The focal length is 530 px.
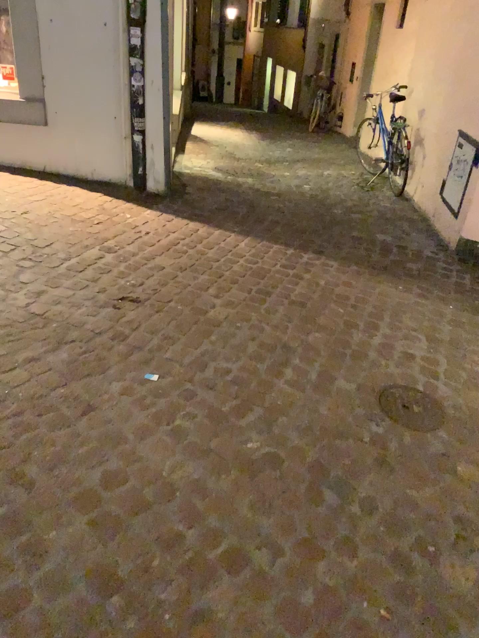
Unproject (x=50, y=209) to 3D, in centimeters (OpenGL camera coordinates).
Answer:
(-132, 72, -369)

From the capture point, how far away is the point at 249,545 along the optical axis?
1.54 meters

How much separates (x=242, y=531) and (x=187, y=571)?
0.22m

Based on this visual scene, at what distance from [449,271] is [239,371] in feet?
6.46

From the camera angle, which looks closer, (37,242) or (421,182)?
(37,242)

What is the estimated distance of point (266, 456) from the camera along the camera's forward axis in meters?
1.89

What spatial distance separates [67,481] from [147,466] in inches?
10.1

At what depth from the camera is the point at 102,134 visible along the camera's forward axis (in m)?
4.19

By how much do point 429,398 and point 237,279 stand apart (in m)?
1.30

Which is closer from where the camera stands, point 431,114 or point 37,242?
point 37,242

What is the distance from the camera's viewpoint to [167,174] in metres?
4.49

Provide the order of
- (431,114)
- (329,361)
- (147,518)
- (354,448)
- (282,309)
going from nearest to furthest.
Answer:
(147,518)
(354,448)
(329,361)
(282,309)
(431,114)

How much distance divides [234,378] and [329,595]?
3.31 feet

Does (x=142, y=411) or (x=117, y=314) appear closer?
(x=142, y=411)

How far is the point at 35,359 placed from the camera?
86.3 inches

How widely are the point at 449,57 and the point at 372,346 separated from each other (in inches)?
119

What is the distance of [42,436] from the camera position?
180 centimetres

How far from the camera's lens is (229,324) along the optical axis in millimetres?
2674

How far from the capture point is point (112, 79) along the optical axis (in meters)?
4.00

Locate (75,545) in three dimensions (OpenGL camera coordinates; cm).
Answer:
(-45, -64, -144)

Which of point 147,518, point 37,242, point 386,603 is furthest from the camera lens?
point 37,242

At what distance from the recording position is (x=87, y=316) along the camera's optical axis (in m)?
2.55

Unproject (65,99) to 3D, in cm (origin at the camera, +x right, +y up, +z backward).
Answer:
(-134, 164, -407)
